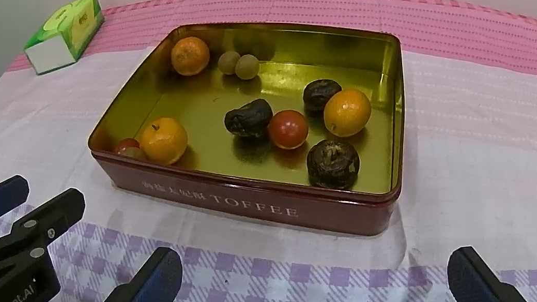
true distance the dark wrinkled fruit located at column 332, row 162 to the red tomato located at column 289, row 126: 4.6cm
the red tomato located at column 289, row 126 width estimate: 3.2cm
